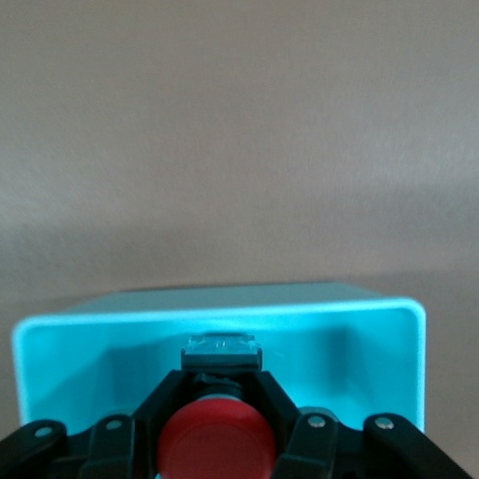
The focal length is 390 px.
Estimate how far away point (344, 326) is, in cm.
20.9
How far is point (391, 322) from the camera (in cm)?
17.8
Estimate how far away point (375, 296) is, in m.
0.179
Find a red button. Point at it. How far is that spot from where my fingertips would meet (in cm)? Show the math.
Where the fingertips would meet: at (221, 390), depth ≈ 16.4 cm
Red button: at (215, 438), depth ≈ 10.3 cm
Forward = object depth - fingertip depth = 10.3 - 16.4 = -6.1 cm
Right of the fingertips ≈ 0.2 cm
Down from the fingertips ≈ -1.0 cm
Total distance = √(forward² + right² + down²) = √((-6.1)² + 0.2² + (-1.0)²) = 6.2 cm
